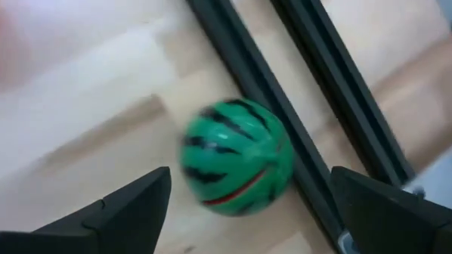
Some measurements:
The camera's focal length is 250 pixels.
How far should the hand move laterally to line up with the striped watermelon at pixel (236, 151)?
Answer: 1.0 cm left
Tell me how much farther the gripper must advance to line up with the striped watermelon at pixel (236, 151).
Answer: About 0.7 cm
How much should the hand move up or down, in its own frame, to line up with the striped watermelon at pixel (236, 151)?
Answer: 0.9 cm up
